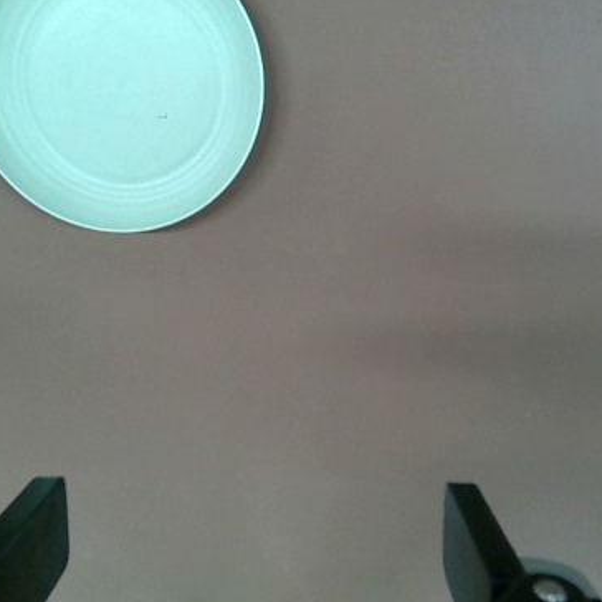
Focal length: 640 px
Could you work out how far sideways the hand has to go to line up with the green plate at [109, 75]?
left by 136 millimeters
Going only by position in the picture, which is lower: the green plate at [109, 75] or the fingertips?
the fingertips
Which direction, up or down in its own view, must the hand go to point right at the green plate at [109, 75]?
up
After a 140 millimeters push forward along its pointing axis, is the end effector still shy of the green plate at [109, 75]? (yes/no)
yes
